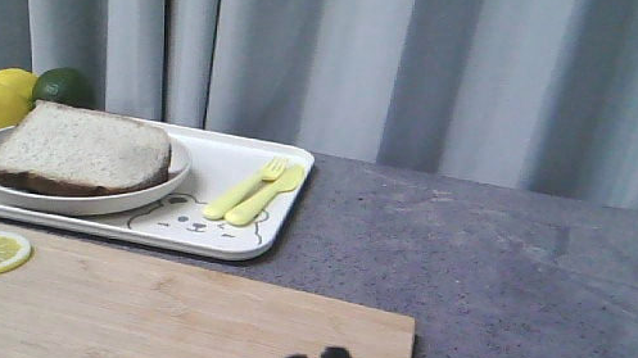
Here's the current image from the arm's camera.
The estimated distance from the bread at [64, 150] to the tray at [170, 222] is 10.7 cm.
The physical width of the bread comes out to 14.0 cm.
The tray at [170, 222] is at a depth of 54.4 cm.
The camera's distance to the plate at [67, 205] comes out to 51.0 cm.
